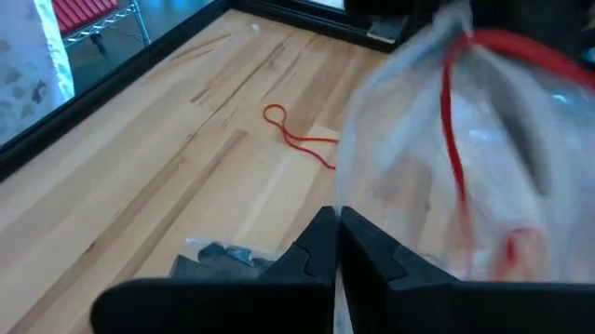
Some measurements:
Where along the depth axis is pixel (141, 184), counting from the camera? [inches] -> Around 13.4 in.
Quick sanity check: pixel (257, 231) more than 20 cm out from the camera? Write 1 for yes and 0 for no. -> 1
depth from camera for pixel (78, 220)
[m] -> The camera is 0.309 m from pixel (78, 220).
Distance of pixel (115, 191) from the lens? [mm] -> I'd estimate 332 mm.
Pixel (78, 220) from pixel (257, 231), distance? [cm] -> It comes to 18.4 cm.
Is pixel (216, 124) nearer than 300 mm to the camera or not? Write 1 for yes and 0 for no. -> 0
